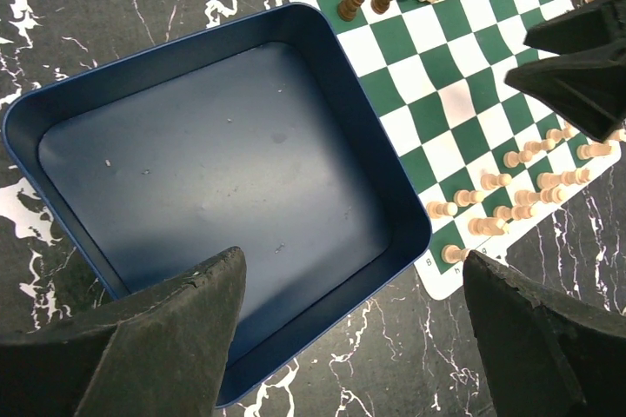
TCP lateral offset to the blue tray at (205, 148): Left: 101 millimetres.
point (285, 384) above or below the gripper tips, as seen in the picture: Below.
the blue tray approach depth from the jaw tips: 113 millimetres.
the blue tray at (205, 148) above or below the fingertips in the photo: Above.
